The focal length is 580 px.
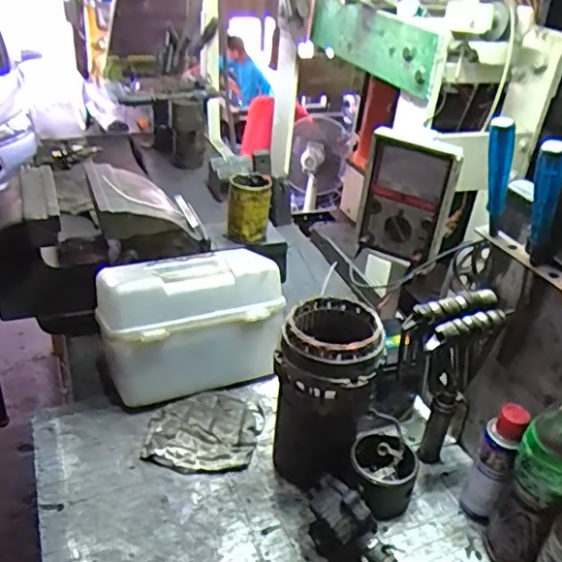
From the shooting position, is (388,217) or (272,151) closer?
(388,217)

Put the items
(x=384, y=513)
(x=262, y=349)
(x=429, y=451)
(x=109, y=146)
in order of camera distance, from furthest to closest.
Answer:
(x=109, y=146) → (x=262, y=349) → (x=429, y=451) → (x=384, y=513)

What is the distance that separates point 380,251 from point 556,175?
12.94 inches

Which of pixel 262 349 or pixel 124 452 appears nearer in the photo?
pixel 124 452

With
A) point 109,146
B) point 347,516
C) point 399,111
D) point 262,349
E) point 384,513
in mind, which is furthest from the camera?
point 109,146

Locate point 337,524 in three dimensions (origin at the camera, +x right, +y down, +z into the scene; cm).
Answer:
(6.5, 28.0, 67.0)

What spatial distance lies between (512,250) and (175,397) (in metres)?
0.529

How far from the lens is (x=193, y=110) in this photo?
1.520 meters

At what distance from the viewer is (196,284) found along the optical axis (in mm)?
873

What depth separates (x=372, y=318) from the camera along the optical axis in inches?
29.02

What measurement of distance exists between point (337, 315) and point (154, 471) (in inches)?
12.82

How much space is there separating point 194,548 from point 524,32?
1.083 m

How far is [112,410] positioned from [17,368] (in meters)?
1.406

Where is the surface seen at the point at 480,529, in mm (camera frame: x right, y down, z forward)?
(256, 320, 749)

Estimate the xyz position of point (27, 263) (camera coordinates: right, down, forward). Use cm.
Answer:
(-40.5, -2.9, 93.1)

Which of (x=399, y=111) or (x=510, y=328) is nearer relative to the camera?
(x=510, y=328)

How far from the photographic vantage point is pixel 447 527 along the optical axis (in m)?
0.750

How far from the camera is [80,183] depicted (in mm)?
1584

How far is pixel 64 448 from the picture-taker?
0.805 m

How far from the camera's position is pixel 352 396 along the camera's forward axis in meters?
0.691

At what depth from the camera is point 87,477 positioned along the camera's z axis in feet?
2.529

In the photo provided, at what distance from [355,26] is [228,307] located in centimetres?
77.9

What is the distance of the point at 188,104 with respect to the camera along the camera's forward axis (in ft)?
4.991
